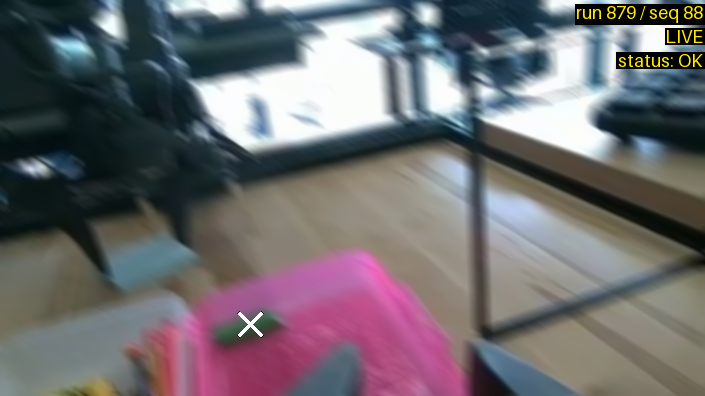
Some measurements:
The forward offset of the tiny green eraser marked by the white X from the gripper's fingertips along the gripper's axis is 27 centimetres.
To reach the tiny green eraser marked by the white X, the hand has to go left.
